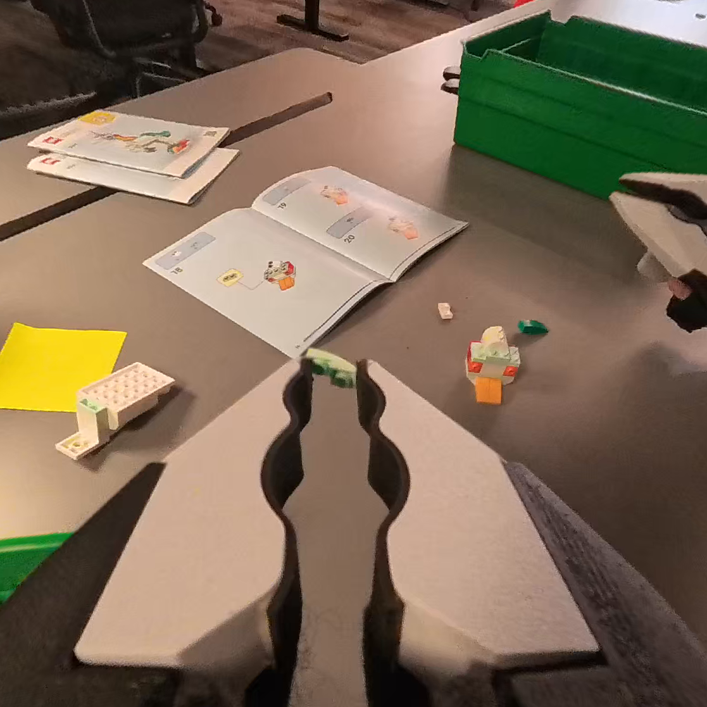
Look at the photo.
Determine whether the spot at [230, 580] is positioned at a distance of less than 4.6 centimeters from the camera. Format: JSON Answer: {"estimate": false}
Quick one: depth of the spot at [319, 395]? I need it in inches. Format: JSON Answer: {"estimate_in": 13.6}
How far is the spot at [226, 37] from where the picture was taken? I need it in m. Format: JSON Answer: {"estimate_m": 3.402}
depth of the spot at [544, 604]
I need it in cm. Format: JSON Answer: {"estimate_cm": 6.7}
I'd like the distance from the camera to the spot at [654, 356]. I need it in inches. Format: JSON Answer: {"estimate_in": 15.8}
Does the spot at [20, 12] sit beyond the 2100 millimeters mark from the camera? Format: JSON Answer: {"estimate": true}
